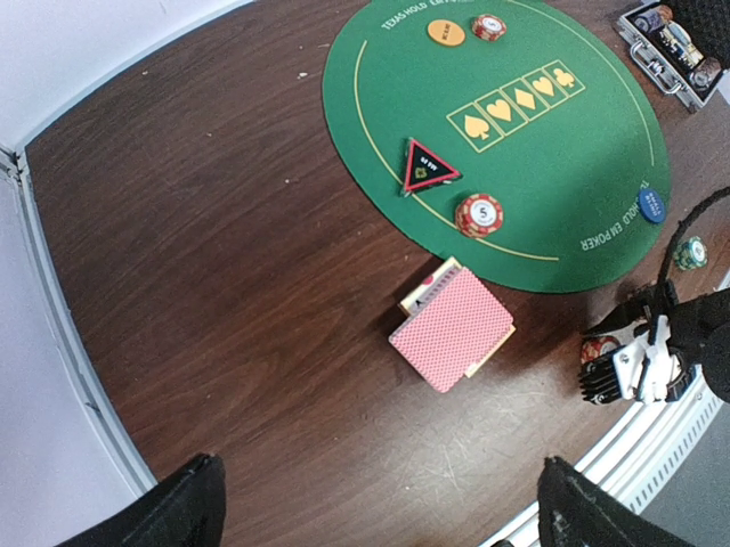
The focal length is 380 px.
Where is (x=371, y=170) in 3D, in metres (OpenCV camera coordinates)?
(-0.003, -0.115, 0.373)

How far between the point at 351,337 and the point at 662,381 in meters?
0.276

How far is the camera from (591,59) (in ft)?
1.456

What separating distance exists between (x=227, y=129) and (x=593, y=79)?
49.4cm

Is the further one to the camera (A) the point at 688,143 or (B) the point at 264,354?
(A) the point at 688,143

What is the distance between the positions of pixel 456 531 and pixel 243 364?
261 millimetres

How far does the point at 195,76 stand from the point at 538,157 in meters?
0.419

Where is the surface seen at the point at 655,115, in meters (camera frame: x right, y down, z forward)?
(0.427, -0.258, 0.437)

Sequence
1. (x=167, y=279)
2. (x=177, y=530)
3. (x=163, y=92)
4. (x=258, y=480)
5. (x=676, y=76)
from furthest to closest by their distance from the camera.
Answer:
(x=676, y=76) > (x=163, y=92) > (x=167, y=279) > (x=258, y=480) > (x=177, y=530)

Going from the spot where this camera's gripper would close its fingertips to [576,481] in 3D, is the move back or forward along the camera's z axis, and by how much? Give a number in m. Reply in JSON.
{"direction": "back", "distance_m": 0.019}

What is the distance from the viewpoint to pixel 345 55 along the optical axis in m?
0.401

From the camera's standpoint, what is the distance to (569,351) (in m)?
0.358

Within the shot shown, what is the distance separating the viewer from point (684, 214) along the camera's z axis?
409mm

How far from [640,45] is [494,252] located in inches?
19.34

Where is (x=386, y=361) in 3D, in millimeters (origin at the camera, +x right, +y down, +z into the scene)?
(10, 69, 342)

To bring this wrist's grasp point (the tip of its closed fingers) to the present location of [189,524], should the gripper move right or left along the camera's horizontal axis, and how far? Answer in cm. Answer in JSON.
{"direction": "left", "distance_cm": 4.7}

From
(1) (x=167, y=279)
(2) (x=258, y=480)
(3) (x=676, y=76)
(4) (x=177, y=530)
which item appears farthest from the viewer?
(3) (x=676, y=76)

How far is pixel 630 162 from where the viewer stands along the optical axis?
0.411 metres

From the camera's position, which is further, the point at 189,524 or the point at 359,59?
the point at 359,59

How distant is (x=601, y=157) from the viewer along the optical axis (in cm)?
40.6

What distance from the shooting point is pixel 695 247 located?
366 millimetres

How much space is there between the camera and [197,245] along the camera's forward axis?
13.66 inches

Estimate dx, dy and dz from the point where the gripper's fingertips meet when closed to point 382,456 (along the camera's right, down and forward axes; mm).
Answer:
(6, 103, 232)

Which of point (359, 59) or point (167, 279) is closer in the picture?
point (167, 279)

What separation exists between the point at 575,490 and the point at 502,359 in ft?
0.951

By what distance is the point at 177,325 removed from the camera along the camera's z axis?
1.086 feet

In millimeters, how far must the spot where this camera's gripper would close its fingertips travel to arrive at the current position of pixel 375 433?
249
